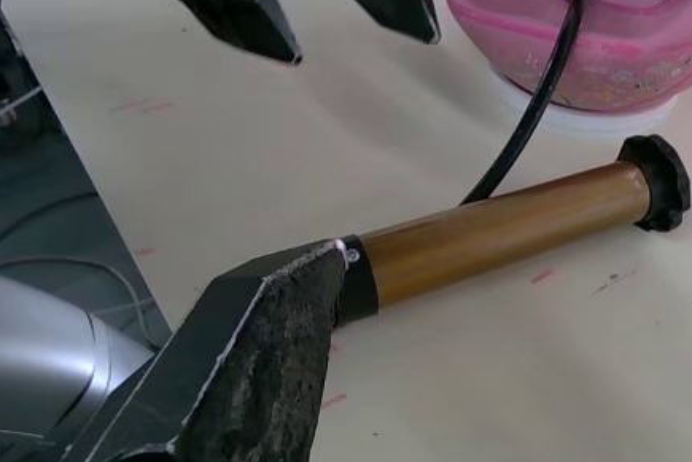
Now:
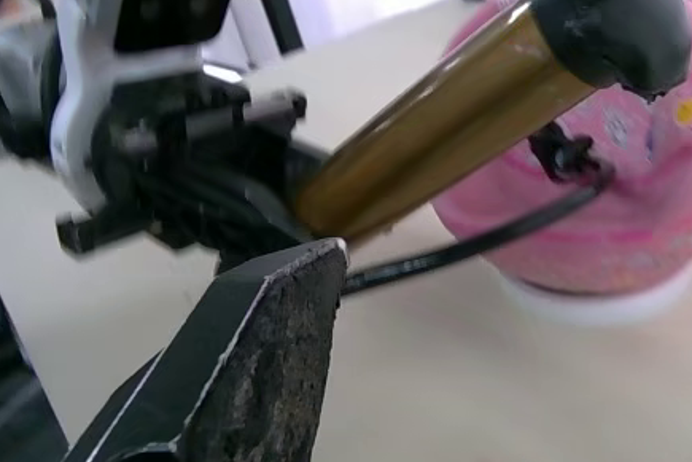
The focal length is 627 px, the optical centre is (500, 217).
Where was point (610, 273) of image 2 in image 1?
[593, 85]
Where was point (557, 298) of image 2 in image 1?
hidden
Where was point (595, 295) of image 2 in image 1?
[573, 111]
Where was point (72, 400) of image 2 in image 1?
[63, 101]
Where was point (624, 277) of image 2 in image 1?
[605, 94]
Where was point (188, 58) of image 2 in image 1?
out of view
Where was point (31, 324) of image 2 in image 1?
[20, 26]
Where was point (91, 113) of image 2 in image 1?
out of view
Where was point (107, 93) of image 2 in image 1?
out of view
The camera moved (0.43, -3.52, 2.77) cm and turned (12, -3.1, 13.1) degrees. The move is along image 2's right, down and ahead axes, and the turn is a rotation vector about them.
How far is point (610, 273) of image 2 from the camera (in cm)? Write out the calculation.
In image 1: (593, 85)
Lens distortion: small
Corrected for the turn = (593, 85) rotated by (-12, 3.1, -13.1) degrees = (608, 196)
Parallax in y = 196 - 273 = -77 px
Pixels from centre = 196 - 217 = -21 px
Depth = (focal length * move down - pixels from centre * move ahead) / parallax = (627 * (-3.52) - (-21) * 2.77) / (-77) = (-2207.04 - (-58.17)) / (-77) = -2148.87 / (-77) = 27.9 cm
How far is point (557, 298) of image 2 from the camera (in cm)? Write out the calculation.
In image 1: hidden, so can't triangulate
Depth ~ 32.3 cm
